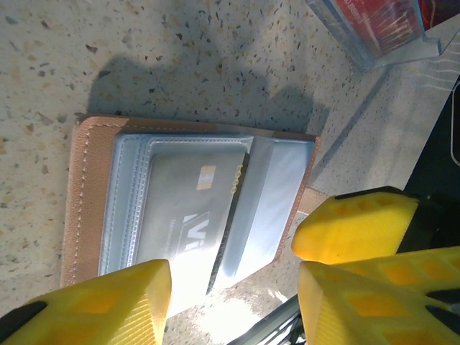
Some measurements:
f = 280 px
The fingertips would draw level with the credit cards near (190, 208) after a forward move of 3.3 cm.
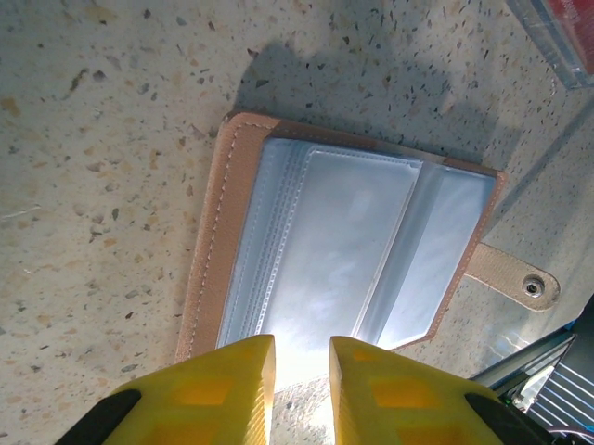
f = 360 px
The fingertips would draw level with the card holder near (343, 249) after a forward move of 3.7 cm.
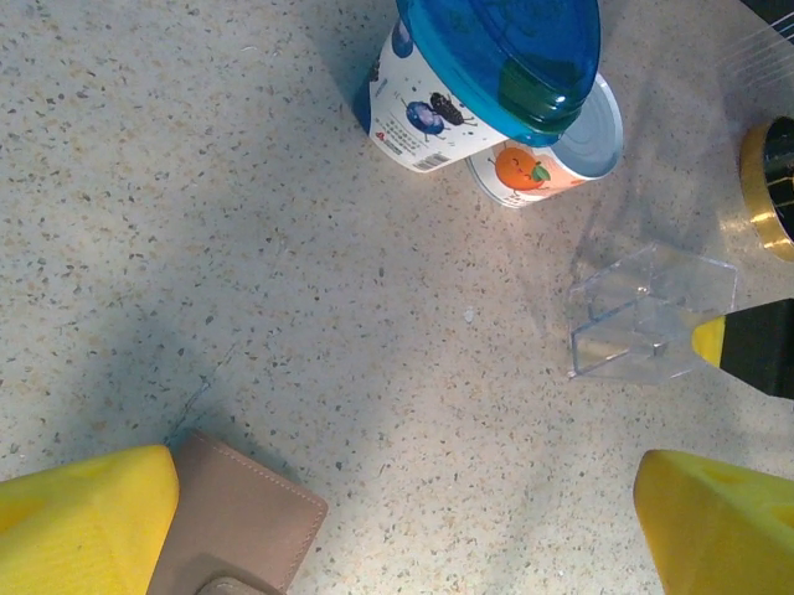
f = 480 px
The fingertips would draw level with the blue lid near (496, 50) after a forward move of 15.4 cm.
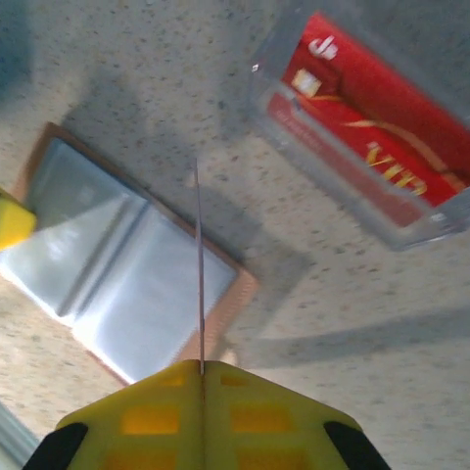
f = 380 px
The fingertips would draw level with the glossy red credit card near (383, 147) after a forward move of 8.6 cm.
